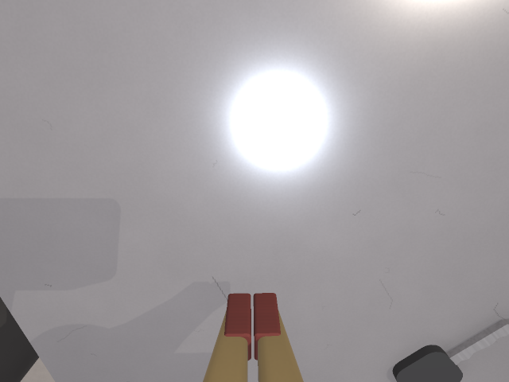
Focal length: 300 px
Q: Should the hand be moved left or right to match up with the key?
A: From what I can see, right.
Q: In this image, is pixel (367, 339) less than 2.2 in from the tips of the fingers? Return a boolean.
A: false
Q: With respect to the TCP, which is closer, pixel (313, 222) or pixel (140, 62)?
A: Closest is pixel (313, 222).
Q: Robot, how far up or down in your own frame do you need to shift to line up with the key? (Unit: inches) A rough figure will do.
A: Jog 2 in down.
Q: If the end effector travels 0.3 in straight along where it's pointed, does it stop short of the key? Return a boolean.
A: true
